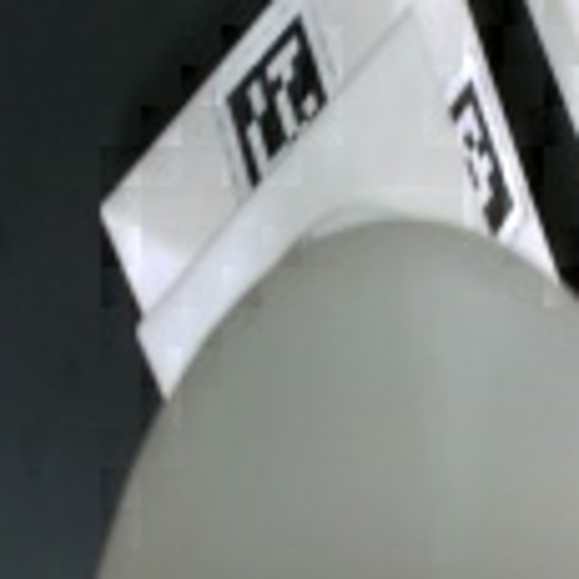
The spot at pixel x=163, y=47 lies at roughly 7.7 in from the camera.
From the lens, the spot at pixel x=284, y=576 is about 2.7 in away.
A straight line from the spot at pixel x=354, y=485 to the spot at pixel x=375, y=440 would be 0.1 in long.
